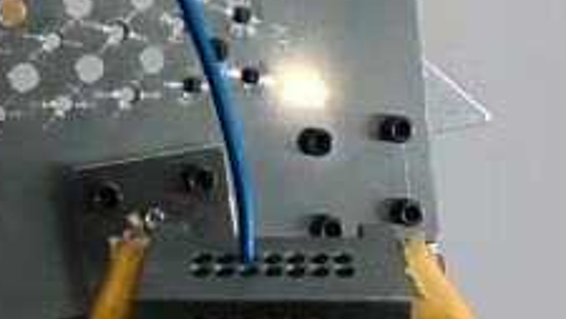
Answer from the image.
Can you tell how far point <489, 159> is from the camera?
A) 2.96 m
B) 0.65 m
C) 0.31 m
D) 1.39 m
Answer: C
Can you tell how far the connector at <325, 302> is from the camera?
A) 0.23 m
B) 0.11 m
C) 0.32 m
D) 0.16 m
Answer: B
Can you tell how far point <260, 275> is from the camera?
A) 0.11 m
B) 0.19 m
Answer: A
Can you tell how far point <537, 259> is from the camera?
A) 0.15 m
B) 0.70 m
C) 0.32 m
D) 0.07 m
Answer: C
Can you tell how far point <129, 277> is from the camera?
A) 0.12 m
B) 0.22 m
C) 0.41 m
D) 0.75 m
Answer: A
